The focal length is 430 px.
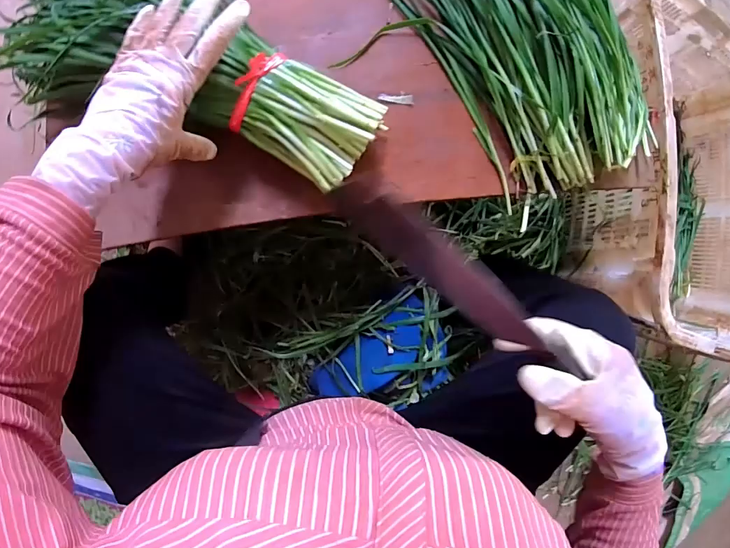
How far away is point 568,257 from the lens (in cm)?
81.2

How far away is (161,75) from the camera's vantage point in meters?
0.272

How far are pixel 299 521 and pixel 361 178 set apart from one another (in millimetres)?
330

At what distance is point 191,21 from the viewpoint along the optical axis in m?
0.275

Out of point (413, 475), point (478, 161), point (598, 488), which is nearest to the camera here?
point (413, 475)

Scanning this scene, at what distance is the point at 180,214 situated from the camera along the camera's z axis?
0.403 metres

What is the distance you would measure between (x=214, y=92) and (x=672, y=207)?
1.930ft

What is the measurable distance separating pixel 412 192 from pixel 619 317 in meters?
0.247

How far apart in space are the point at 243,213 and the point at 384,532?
1.072ft

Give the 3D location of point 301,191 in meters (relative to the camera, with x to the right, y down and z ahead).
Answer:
(-0.063, -0.083, 0.425)

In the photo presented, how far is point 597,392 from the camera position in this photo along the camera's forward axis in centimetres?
26.3

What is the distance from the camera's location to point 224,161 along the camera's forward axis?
400 millimetres

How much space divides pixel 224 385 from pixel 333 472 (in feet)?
1.716

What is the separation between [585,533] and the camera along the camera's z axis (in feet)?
0.966

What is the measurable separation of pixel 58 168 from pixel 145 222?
18.3 centimetres

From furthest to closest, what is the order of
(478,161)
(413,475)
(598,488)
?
(478,161)
(598,488)
(413,475)

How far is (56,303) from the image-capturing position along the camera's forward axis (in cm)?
23.9

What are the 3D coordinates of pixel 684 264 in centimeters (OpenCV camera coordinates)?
(81.6, -3.5, 86.7)

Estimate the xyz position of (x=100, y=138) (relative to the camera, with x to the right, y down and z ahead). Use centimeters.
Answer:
(-17.3, -9.3, 23.7)

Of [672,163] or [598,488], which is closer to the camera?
[598,488]

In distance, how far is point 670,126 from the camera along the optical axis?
0.489 metres
